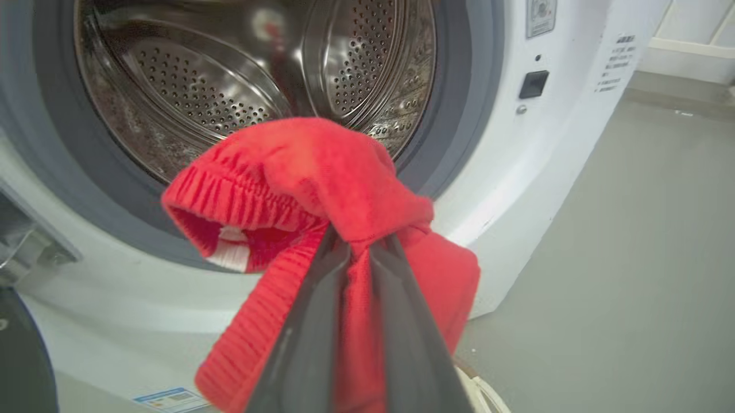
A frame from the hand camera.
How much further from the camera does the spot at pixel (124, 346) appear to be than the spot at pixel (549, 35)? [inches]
2.9
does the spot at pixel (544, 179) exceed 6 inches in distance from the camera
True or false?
true
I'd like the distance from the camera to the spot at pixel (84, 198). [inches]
7.8
